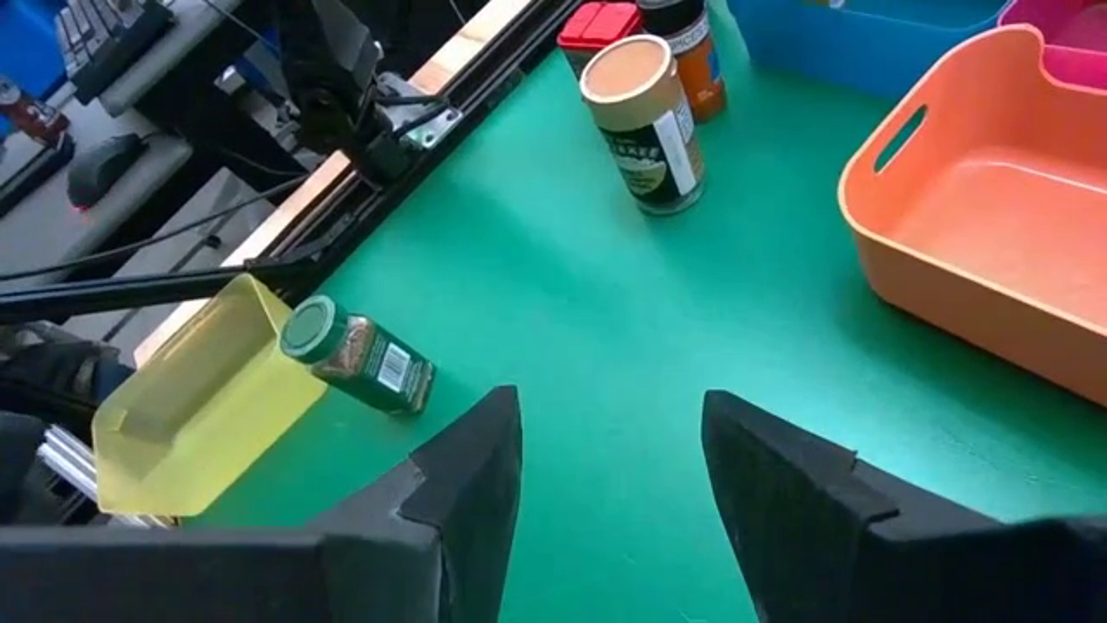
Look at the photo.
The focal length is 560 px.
the green-topped jar at [355, 353], width
Tell me briefly. The green-topped jar at [355, 353] is roughly 5.0 cm across.
Does the tan-topped jar at [644, 123] measure wider than 2.3 cm across? Return a boolean. True
Taking depth into account, what's the distance between the tan-topped jar at [644, 123] and the green-topped jar at [355, 353]? Answer in a sentence. The distance from the tan-topped jar at [644, 123] to the green-topped jar at [355, 353] is 23.5 cm.
How long is the tan-topped jar at [644, 123] from one end to the other? Answer in a sentence. The object referred to as the tan-topped jar at [644, 123] is roughly 12.1 cm long.
which one is more distant the yellow tray or the tan-topped jar at [644, 123]
Answer in a sentence. Of the yellow tray and the tan-topped jar at [644, 123], the one with the larger depth is the yellow tray.
